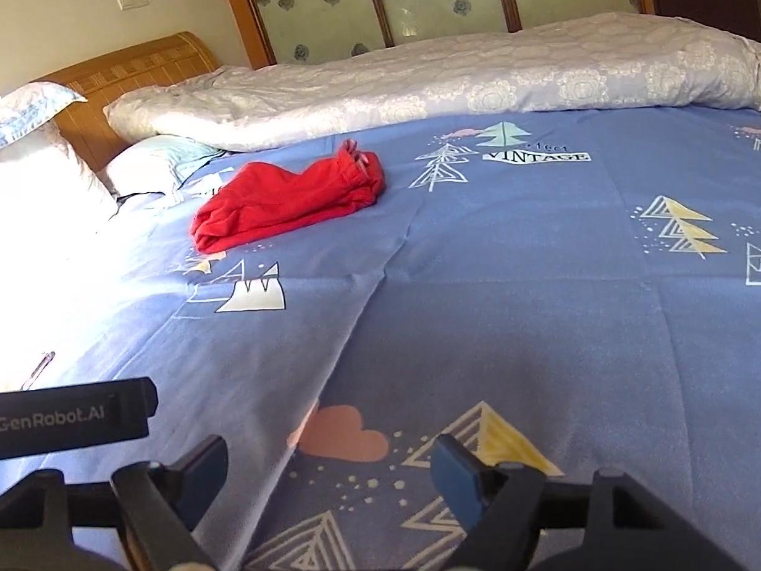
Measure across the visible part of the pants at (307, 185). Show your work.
Actual size ≈ 28.4 cm
Endpoints: (192, 220), (381, 164)
Apparent size = √((381 - 192)² + (220 - 164)²) = 197 px
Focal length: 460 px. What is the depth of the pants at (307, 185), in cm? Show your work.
Distance from the camera = focal length · actual size / apparent size = 460 · 28.4 / 197 = 66.3 cm
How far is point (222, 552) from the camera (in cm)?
24.7
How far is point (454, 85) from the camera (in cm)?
83.6
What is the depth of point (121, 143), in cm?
134.2
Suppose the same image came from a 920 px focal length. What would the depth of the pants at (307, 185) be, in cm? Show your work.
Distance from the camera = focal length · actual size / apparent size = 920 · 28.4 / 197 = 132.6 cm
